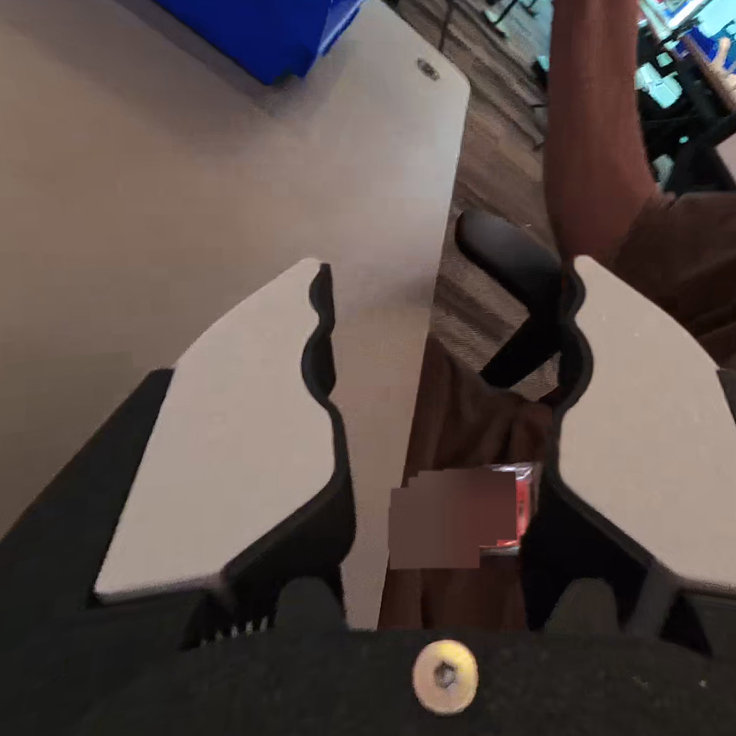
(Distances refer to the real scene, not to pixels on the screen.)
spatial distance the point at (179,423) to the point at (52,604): 1.0 inches
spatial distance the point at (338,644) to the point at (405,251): 14.9 inches
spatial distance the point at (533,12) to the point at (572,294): 213.1 inches
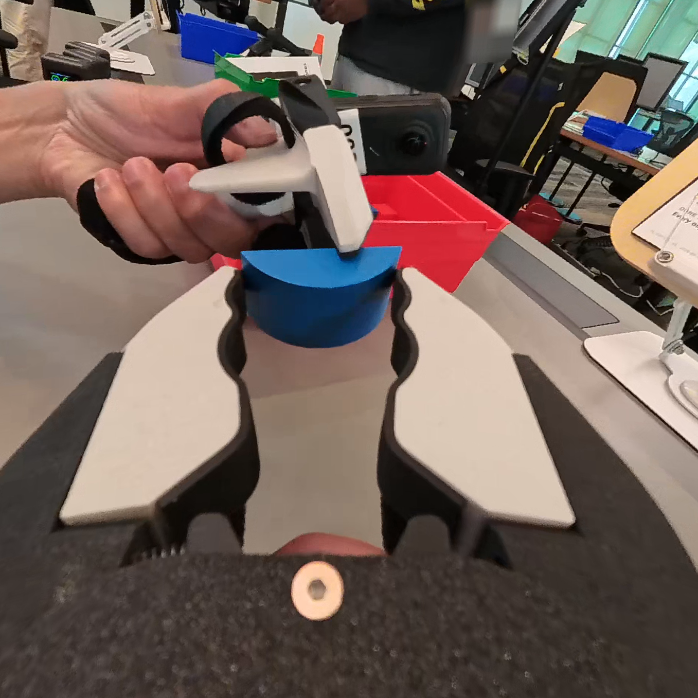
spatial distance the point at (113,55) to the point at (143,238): 43.8 inches
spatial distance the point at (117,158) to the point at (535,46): 42.6 inches
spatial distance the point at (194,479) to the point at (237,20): 85.2 inches
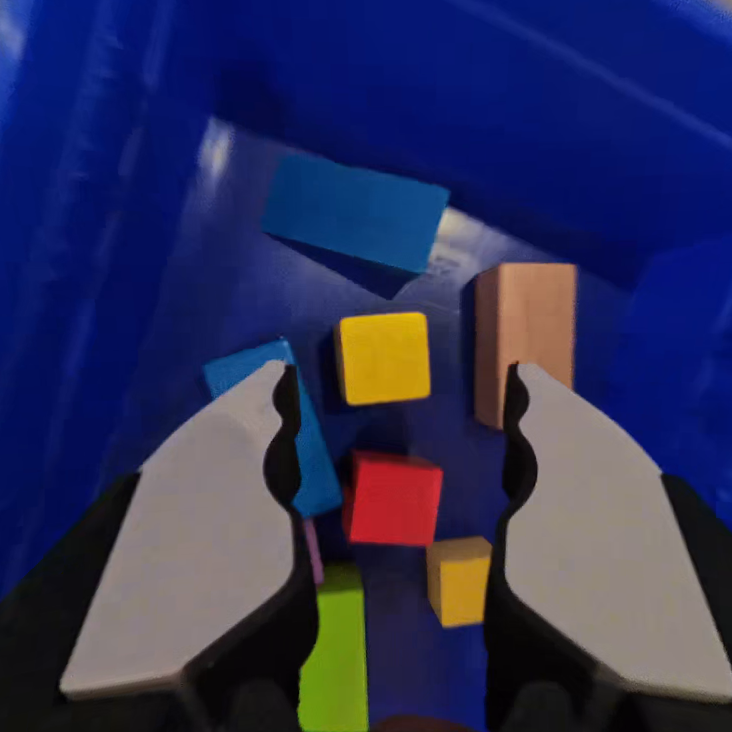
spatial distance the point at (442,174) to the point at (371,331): 3.0 inches
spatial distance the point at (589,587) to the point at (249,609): 1.8 inches
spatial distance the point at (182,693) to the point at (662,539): 2.6 inches
